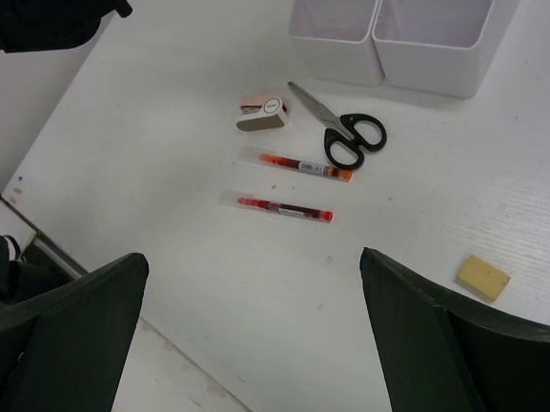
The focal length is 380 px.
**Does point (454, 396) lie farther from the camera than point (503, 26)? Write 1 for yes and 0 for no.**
0

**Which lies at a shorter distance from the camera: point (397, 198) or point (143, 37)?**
Point (397, 198) is nearer.

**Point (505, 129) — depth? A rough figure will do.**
34 cm from the camera.

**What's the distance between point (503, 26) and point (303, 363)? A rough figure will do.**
roughly 37 cm

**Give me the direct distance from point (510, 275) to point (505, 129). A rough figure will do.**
Around 13 cm, point to point.

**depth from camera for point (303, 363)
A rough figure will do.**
I'd say 34 cm.

